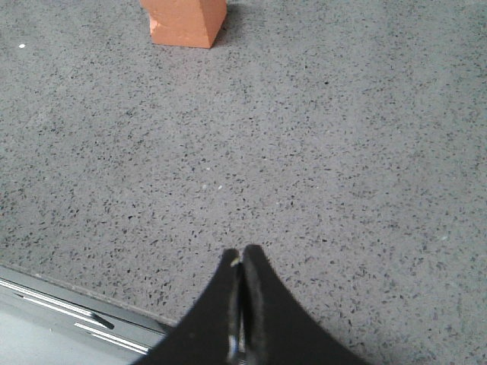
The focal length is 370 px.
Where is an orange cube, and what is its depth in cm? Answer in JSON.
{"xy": [190, 23], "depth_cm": 34.2}
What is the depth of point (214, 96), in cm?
32.2
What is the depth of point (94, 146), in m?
0.302
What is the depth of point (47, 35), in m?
0.402
